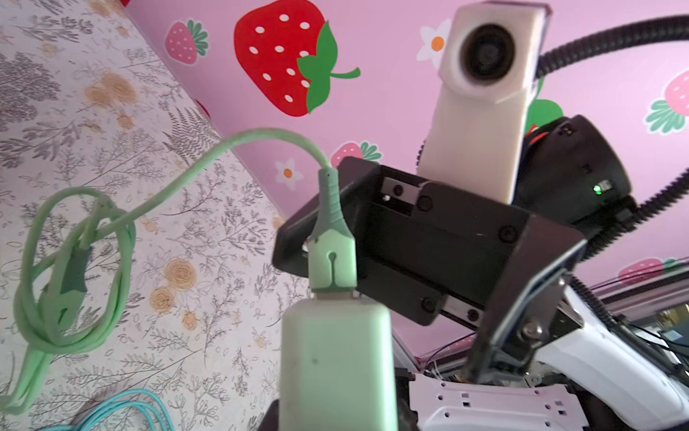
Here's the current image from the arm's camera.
* **the green plug at (334,259) camera distance (millimetres):** 86
* **the spot at pixel (621,11)/the single mint-green charger at (336,378) closer to camera:** single mint-green charger at (336,378)
* **range to the spot at pixel (510,49) (millimetres):** 137
* **distance from camera to the spot at pixel (485,42) (millimetres):** 141
* **far object the spot at pixel (313,65) vs the spot at pixel (537,398):** spot at pixel (313,65)
